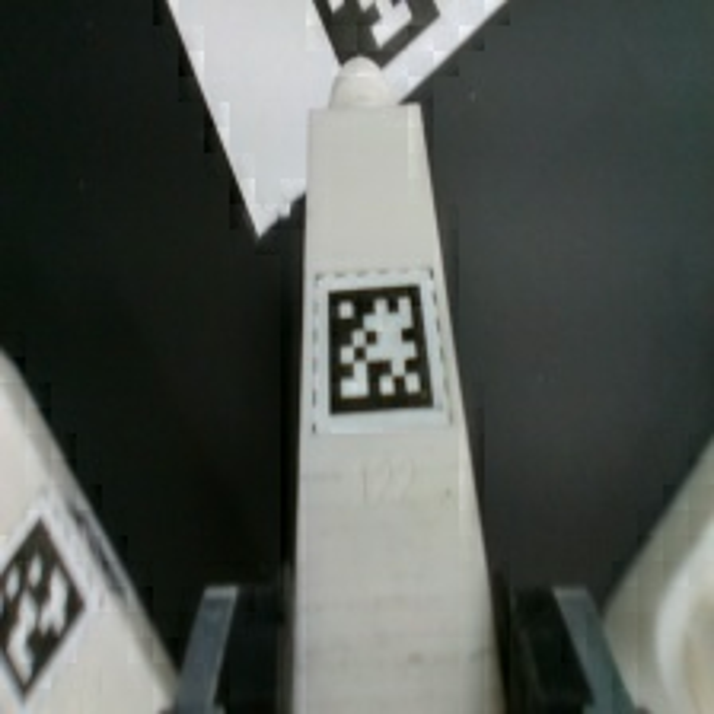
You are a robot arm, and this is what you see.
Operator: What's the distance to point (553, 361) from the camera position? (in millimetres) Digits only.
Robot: 199
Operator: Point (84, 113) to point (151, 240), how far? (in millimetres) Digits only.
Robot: 39
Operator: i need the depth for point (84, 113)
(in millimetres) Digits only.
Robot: 191
